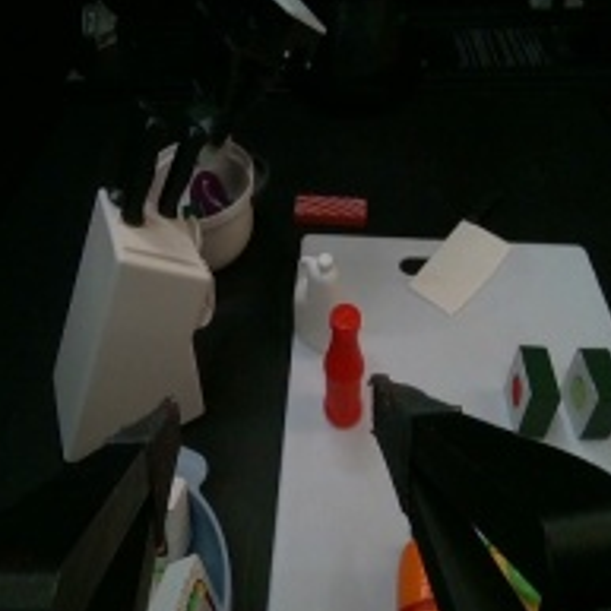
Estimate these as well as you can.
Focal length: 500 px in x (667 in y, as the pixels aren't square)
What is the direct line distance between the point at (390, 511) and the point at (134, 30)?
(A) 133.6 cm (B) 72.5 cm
B

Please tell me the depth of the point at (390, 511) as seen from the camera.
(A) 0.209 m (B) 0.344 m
B

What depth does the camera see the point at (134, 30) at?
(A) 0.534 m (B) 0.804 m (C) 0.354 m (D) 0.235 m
B

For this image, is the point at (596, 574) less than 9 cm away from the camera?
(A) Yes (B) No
A

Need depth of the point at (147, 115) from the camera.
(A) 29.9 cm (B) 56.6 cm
A

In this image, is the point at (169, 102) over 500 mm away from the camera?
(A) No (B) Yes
B

